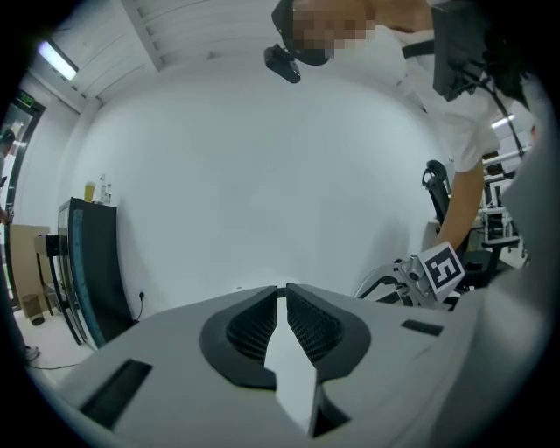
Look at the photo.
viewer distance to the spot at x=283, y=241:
30.8 in
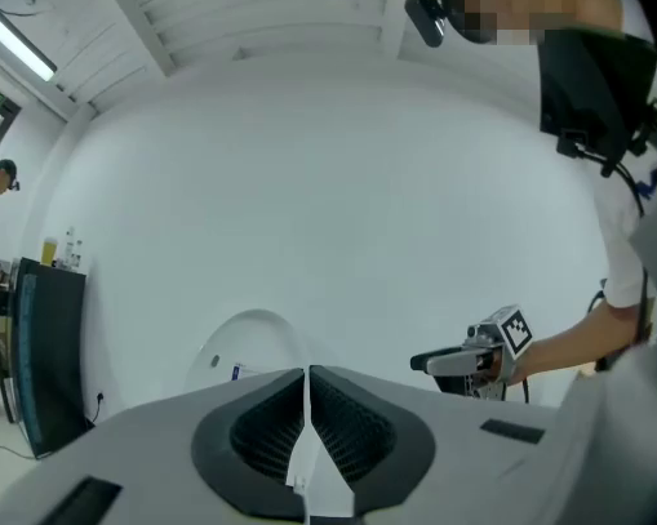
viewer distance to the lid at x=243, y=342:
21.4 in
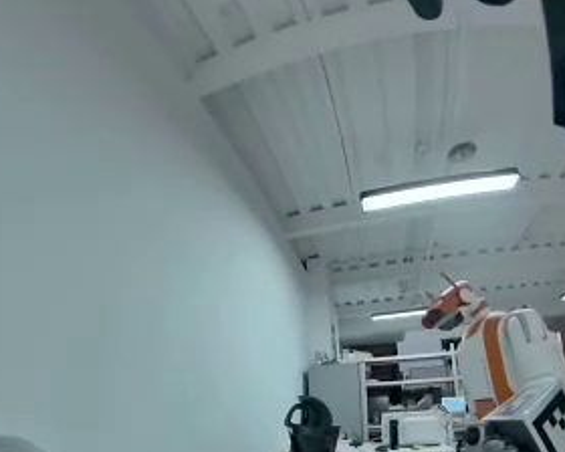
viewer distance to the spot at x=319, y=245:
145.7 in
